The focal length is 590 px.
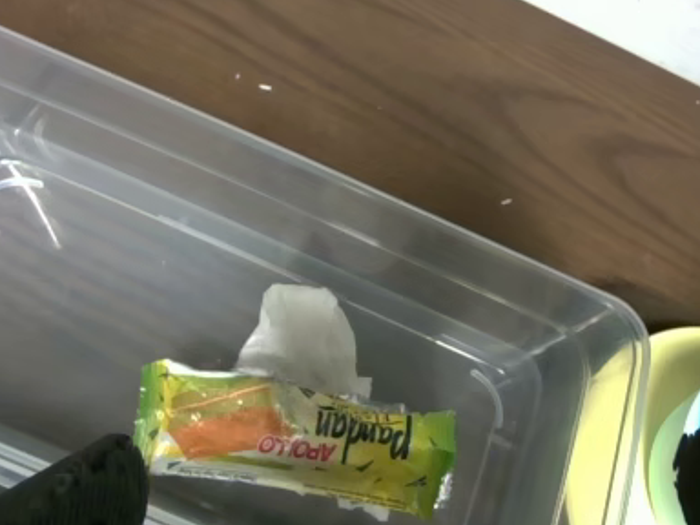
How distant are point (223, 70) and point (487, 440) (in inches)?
10.37

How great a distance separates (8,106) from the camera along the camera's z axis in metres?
0.285

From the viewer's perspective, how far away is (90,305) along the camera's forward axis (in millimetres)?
297

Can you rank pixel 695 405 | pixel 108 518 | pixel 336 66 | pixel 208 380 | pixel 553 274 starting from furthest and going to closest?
1. pixel 336 66
2. pixel 695 405
3. pixel 208 380
4. pixel 553 274
5. pixel 108 518

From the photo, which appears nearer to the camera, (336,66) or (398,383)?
(398,383)

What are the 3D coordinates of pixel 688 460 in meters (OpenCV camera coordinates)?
(0.054, 0.032, 0.090)

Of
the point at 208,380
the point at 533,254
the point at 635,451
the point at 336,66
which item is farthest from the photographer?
the point at 336,66

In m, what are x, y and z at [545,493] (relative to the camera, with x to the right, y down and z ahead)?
(0.084, 0.098, 0.246)

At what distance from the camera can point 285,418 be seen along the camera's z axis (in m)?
0.249

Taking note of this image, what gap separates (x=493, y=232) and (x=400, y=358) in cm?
9.8

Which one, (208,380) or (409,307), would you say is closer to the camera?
(208,380)

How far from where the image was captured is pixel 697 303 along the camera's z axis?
34.2 centimetres

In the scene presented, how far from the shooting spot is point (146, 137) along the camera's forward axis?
0.842 feet

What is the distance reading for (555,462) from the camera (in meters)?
0.250

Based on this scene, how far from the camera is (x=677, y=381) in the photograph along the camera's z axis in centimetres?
31.7

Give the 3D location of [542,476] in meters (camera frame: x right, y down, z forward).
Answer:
(0.087, 0.096, 0.259)

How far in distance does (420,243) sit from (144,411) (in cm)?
13.4

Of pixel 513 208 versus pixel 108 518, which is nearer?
pixel 108 518

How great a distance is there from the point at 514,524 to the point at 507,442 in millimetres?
39

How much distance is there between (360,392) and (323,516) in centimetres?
5.7

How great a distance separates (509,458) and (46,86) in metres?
0.265

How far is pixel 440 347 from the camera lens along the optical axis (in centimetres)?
30.8

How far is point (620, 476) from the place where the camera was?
197 millimetres
